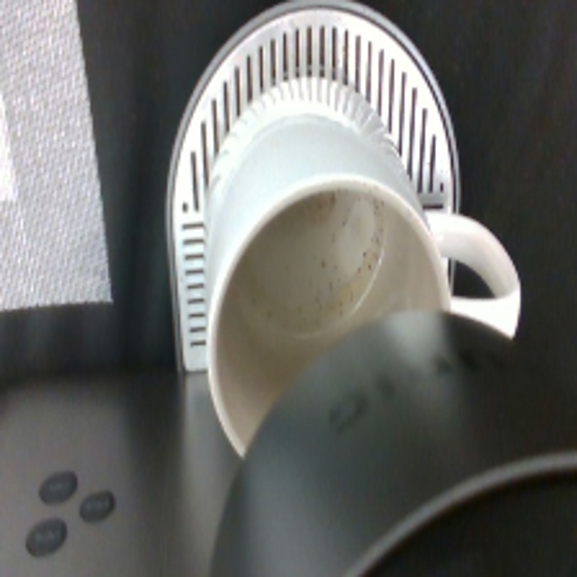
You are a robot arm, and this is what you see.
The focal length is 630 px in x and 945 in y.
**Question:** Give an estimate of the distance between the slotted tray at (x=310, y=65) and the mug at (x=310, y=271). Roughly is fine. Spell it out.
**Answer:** Sixty-nine millimetres.

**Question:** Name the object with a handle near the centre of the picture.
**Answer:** a white mug

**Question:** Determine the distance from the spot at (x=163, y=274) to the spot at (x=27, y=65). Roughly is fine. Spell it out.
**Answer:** Ninety-five millimetres.

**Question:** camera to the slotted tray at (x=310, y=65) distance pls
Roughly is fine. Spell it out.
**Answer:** Two hundred ninety-nine millimetres.

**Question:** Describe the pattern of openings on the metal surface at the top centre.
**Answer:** rows of narrow parallel slots

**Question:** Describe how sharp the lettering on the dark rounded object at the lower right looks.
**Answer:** blurry and out of focus

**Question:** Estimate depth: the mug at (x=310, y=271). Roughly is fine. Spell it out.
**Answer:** Three hundred twenty-three millimetres.

